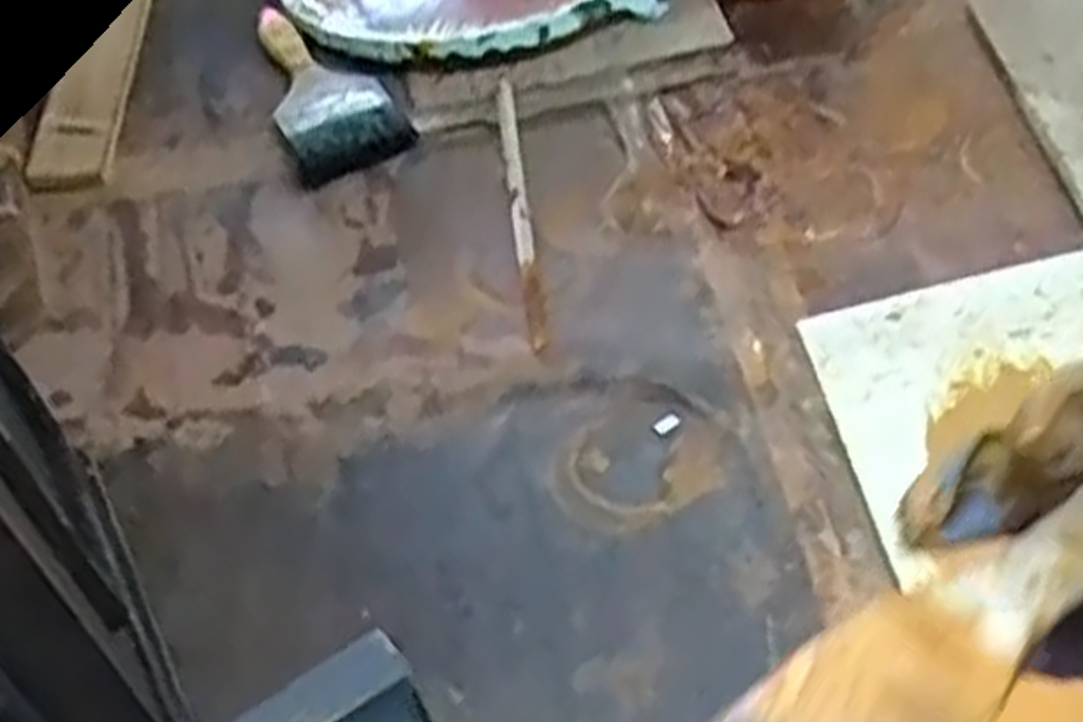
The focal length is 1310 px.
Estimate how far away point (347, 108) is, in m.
0.851
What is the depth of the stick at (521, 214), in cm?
78.2
